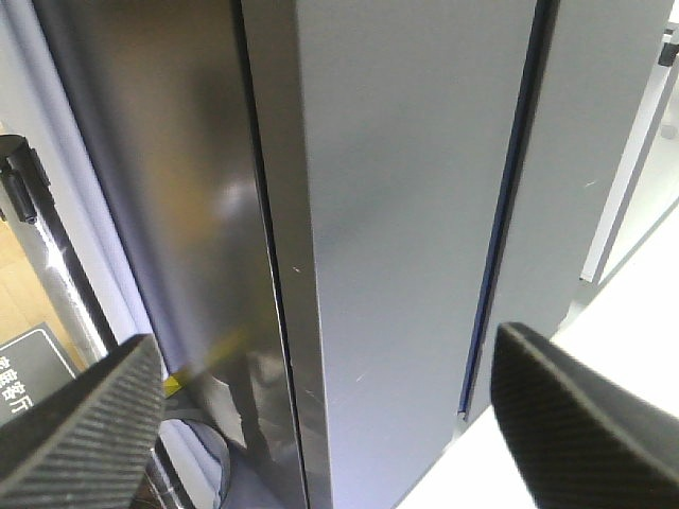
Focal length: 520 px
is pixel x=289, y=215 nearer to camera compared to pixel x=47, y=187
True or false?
True
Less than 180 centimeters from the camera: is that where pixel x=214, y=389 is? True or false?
True
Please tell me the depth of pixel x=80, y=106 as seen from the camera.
89.9 centimeters
